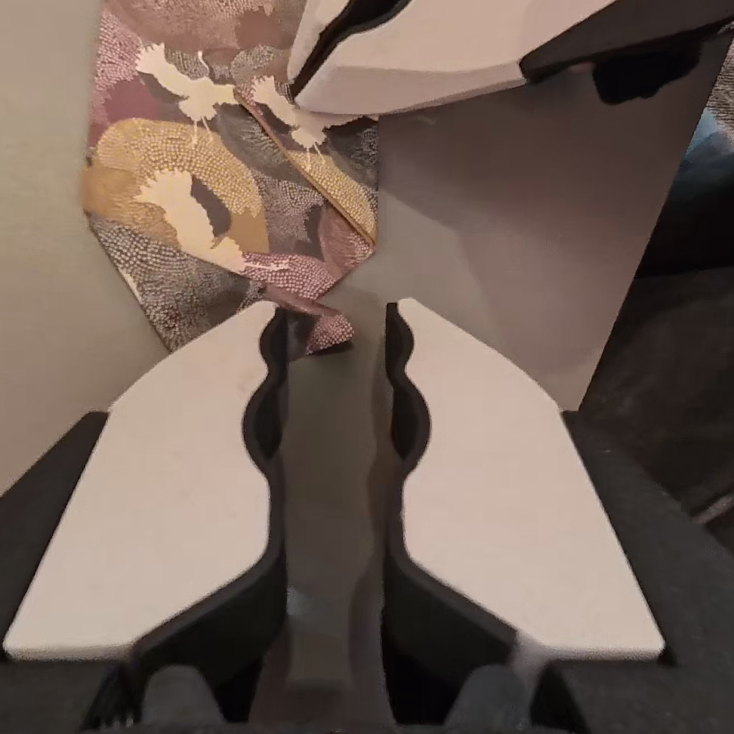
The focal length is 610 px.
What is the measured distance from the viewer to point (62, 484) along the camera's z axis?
80mm

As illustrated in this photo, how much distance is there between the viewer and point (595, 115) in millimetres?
187

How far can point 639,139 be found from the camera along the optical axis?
0.628 ft

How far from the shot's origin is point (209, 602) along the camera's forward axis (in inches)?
2.60

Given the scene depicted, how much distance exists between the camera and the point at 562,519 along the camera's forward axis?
0.078 m

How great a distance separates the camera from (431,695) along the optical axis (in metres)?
0.147

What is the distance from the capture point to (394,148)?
163 mm
